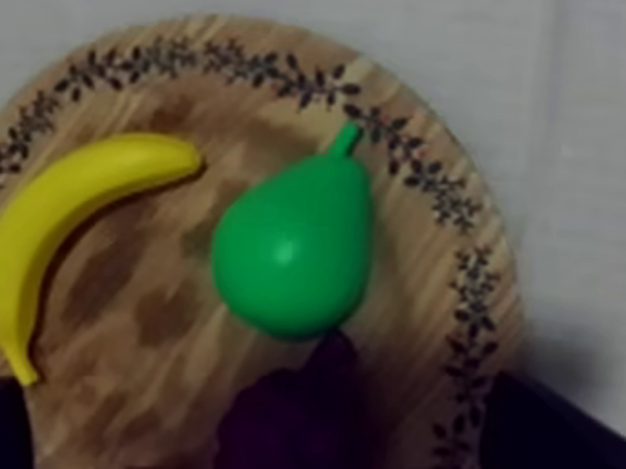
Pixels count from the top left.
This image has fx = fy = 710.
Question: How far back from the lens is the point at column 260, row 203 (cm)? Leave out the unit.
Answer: 29.5

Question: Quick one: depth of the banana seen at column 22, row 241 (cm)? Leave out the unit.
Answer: 33.3

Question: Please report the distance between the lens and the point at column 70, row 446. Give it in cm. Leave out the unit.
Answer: 35.9

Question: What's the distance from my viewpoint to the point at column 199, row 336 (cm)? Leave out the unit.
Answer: 35.1

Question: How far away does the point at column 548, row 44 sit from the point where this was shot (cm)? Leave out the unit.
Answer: 32.6

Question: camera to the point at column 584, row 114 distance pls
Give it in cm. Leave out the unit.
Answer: 32.2

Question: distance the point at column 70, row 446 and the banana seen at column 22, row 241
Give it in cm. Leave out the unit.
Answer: 11.7

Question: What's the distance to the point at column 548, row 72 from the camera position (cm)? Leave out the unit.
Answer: 32.6

